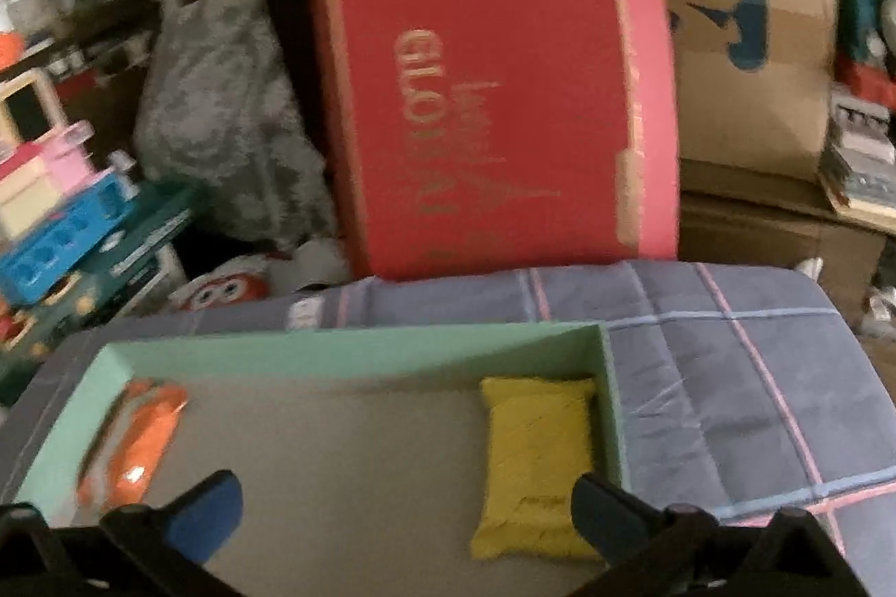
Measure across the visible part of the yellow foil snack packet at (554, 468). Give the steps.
Actual size ≈ 5.9 cm
Edges: (485, 467), (593, 470)
Size in the image = √((593 - 485)² + (470 - 467)²) = 108 px
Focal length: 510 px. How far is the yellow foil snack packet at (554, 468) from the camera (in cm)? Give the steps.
Depth = focal length × actual size / size in the image = 510 × 5.9 / 108 = 27.9 cm
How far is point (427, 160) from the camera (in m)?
0.47
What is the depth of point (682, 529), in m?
0.07
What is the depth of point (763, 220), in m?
0.44
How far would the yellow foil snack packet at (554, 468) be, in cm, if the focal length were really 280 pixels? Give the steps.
Depth = focal length × actual size / size in the image = 280 × 5.9 / 108 = 15.3 cm
